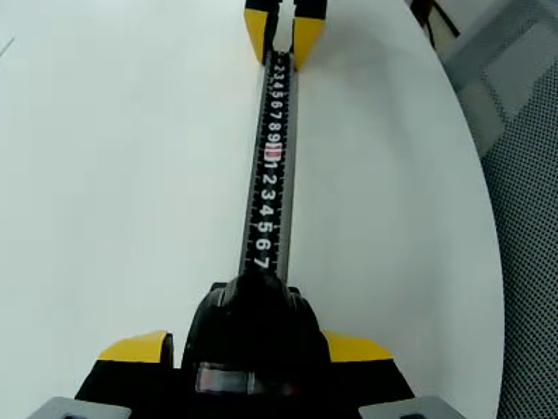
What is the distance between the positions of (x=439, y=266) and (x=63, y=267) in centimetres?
24.1

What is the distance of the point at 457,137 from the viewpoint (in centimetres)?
22.1

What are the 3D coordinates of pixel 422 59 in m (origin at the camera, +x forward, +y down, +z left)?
(0.262, -0.155, -0.156)

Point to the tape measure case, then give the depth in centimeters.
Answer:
[252, 377], 7.5 centimeters

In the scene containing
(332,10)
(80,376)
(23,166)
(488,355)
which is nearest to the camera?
(80,376)

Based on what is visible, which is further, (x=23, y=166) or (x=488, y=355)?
(x=23, y=166)

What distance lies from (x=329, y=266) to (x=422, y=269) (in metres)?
0.062

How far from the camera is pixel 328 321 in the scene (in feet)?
0.513

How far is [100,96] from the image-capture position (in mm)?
209

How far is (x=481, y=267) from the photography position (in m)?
0.175

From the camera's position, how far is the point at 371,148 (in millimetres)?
206

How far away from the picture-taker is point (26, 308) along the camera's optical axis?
13.6 cm

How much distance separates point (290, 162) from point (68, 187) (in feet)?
0.518

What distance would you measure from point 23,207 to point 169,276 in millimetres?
133

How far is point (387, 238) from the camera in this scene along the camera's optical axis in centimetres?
17.9

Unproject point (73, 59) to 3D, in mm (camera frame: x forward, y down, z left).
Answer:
(230, -155, 214)

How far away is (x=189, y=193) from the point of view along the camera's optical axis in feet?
0.590
